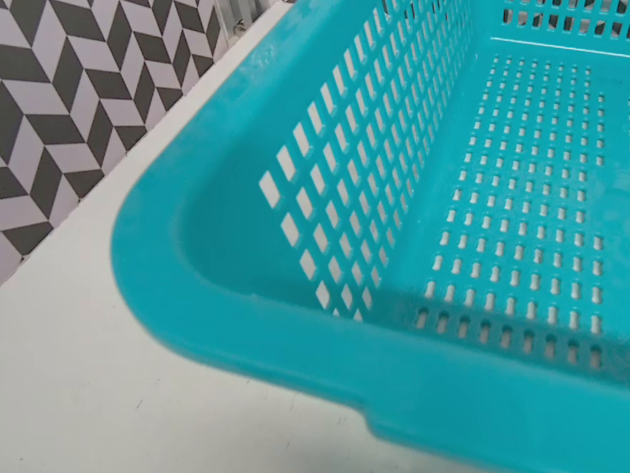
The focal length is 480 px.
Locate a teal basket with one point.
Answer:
(486,410)

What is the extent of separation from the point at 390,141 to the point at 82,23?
10.75 inches

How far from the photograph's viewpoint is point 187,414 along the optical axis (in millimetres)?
213

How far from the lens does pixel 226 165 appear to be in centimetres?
12.8

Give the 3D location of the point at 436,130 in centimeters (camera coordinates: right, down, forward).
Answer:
(7.9, -6.1, 29.6)

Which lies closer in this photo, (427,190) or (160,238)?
(160,238)

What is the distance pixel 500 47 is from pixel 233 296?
13.92 inches

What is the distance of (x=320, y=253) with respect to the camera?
18.0 centimetres

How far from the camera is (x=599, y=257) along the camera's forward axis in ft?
0.734

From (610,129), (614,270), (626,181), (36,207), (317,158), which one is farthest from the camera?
(36,207)

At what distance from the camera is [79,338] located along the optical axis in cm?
25.8

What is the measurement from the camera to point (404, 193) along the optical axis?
9.88 inches

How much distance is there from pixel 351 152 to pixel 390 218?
5.4 centimetres

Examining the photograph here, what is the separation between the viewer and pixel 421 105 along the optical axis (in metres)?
0.271

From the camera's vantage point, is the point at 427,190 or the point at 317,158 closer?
the point at 317,158

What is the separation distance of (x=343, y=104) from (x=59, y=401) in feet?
0.574

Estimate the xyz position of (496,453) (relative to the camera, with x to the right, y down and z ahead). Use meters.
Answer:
(0.031, 0.034, 0.076)

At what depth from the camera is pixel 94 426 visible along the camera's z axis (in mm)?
221
